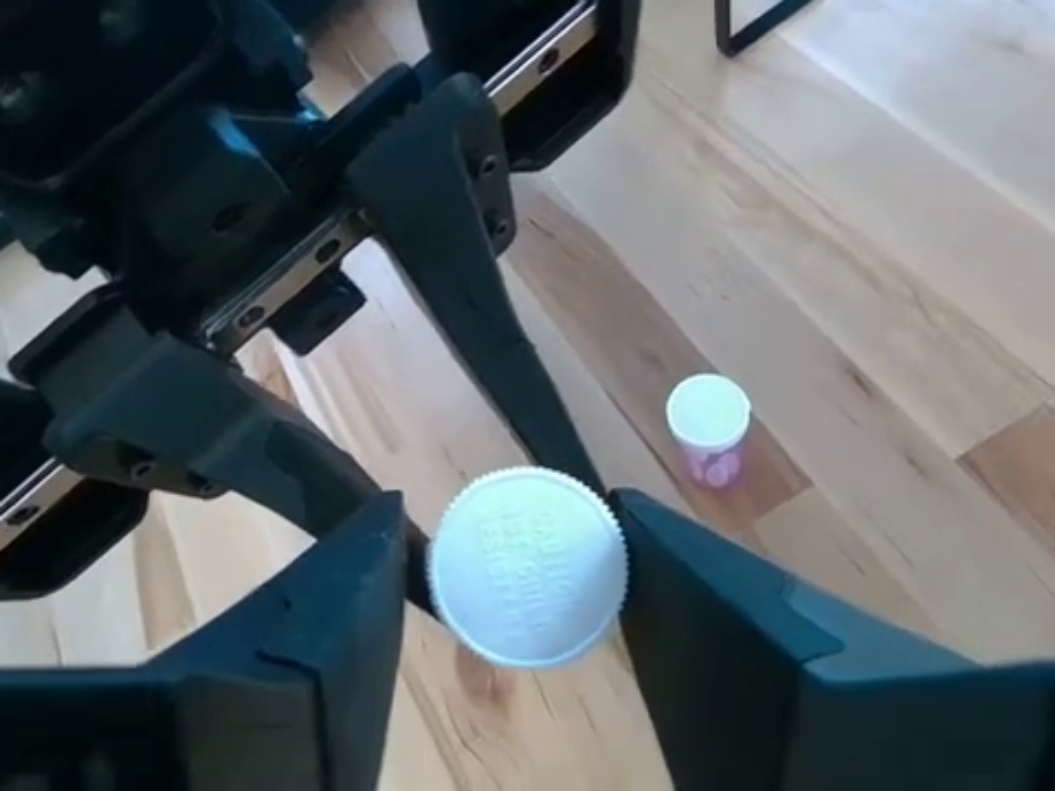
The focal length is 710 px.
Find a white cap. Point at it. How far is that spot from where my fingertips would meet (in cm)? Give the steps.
Where the fingertips would meet: pixel (517, 518), depth ≈ 10.9 cm
White cap: pixel (528, 563), depth ≈ 9.6 cm
Forward = object depth - fingertip depth = 9.6 - 10.9 = -1.3 cm
Right of the fingertips ≈ 0.0 cm
Down from the fingertips ≈ 0.4 cm
Distance = sqrt(forward^2 + right^2 + down^2) = sqrt((-1.3)^2 + 0.0^2 + 0.4^2) = 1.4 cm
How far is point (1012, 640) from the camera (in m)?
0.238
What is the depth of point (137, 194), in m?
0.130
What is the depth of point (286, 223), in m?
0.141
